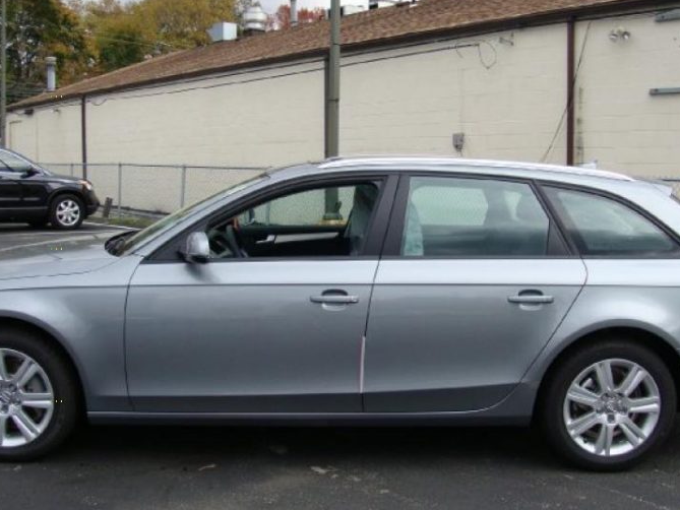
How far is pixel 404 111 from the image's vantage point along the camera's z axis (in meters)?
15.0

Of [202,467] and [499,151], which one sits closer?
[202,467]

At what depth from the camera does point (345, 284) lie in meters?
4.03

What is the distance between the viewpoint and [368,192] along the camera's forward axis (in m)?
4.30

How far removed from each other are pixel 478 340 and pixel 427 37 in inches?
439

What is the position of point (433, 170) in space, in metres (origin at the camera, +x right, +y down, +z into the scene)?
(0.49, -0.44, 4.29)

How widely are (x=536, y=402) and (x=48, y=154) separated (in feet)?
89.9

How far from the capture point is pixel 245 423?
162 inches

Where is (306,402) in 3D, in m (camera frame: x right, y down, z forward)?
(-0.16, 0.73, 4.06)

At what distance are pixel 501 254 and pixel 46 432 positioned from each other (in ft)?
8.05

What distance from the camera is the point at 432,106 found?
14.4 m

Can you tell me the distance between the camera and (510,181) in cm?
432

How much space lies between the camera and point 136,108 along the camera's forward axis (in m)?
23.5

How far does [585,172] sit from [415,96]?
10.5m

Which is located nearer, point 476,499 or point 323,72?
point 476,499

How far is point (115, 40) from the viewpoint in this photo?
6212 cm

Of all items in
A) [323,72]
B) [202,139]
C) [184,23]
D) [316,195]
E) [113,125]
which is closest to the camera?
[316,195]

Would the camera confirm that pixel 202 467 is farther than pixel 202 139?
No

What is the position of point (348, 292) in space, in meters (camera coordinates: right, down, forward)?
(0.04, 0.18, 4.02)

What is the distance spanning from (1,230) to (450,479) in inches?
536

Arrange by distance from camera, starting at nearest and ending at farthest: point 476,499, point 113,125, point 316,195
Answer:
point 476,499 < point 316,195 < point 113,125

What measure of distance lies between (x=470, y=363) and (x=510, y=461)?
0.67 metres

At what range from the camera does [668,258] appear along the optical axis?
4.24m
